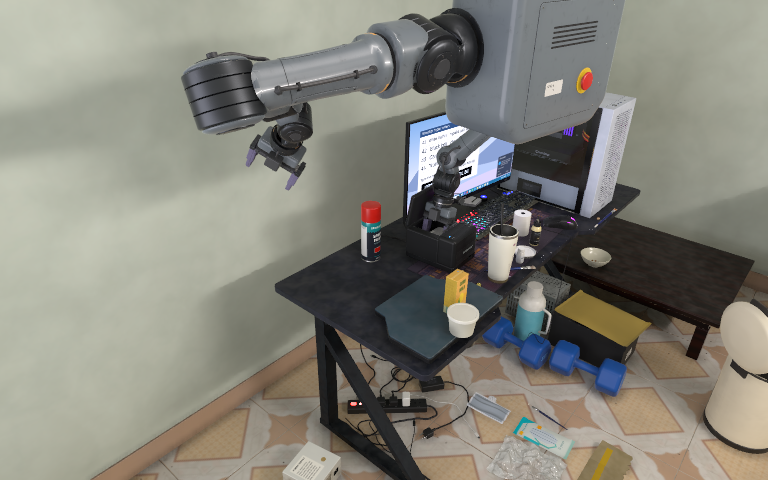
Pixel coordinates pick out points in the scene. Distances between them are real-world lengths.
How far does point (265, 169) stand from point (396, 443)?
1.048 meters

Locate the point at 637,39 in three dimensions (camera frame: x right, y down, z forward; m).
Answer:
(1.363, -1.078, 2.905)

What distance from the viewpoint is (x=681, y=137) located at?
293.7cm

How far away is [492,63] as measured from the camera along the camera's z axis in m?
0.898

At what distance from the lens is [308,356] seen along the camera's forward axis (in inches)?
95.74

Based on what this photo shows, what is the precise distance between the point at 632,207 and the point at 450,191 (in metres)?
2.003

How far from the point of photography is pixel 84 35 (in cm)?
132.7

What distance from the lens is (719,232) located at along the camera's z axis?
2984mm

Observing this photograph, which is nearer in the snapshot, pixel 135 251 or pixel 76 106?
pixel 76 106

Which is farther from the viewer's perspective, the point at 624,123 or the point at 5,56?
the point at 624,123

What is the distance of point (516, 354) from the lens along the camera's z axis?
2481 millimetres

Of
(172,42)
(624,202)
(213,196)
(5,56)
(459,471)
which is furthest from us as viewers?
(624,202)

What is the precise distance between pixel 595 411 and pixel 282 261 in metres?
1.397

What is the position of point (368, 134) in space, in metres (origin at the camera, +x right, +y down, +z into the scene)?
(-0.064, -0.439, 2.246)

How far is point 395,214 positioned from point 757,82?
6.146 ft

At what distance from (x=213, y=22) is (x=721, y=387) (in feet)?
7.158

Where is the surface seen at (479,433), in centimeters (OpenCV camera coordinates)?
(36.9, 74.7, 208.5)

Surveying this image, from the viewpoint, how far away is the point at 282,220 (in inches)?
80.34

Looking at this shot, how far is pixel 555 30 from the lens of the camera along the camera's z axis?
2.959ft

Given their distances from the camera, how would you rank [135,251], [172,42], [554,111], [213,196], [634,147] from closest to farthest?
[554,111] → [172,42] → [135,251] → [213,196] → [634,147]

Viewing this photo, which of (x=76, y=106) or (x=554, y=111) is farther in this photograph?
(x=76, y=106)

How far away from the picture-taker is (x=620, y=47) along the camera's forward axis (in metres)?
2.976

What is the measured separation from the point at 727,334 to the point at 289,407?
5.453 ft
